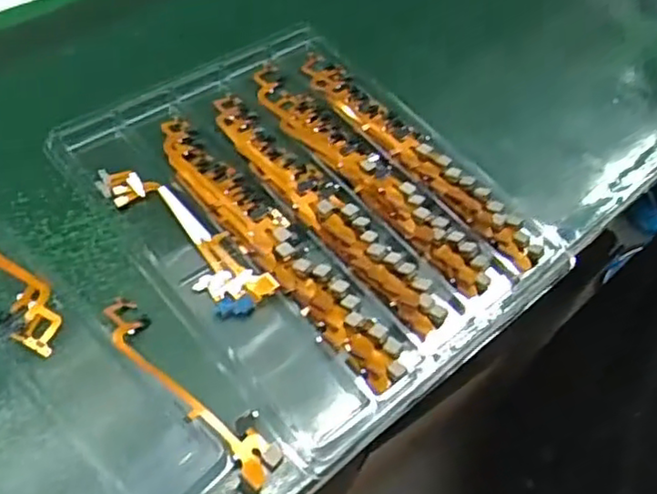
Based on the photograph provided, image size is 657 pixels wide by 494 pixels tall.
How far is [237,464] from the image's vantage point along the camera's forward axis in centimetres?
32.3

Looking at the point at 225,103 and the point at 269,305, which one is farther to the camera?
the point at 225,103

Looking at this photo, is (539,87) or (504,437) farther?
(504,437)

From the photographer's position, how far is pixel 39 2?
21.22 inches

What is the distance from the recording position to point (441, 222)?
1.407 ft

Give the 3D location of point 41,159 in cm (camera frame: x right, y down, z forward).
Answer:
(-18.5, -5.7, 43.4)

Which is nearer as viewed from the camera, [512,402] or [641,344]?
[641,344]

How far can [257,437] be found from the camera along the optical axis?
13.12 inches

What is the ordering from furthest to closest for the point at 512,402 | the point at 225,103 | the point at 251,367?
the point at 512,402 → the point at 225,103 → the point at 251,367

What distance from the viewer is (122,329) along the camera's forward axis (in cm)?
35.4

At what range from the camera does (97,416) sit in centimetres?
33.3

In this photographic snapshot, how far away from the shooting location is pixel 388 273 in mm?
403

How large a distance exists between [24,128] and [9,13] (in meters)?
0.136

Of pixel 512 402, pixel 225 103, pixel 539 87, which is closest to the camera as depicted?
pixel 225 103

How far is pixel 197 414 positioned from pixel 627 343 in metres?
0.677

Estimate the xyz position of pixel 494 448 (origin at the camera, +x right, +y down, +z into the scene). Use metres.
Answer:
(0.268, 0.326, 1.087)

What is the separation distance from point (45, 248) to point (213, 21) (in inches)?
10.24

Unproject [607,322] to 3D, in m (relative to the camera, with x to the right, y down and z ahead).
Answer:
(0.364, 0.098, 0.878)

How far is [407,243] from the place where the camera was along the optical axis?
417mm

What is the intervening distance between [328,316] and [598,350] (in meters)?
0.640

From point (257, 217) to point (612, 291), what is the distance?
62.2 centimetres

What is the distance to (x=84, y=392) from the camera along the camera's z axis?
34.1 centimetres

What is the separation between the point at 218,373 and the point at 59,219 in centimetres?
14.2
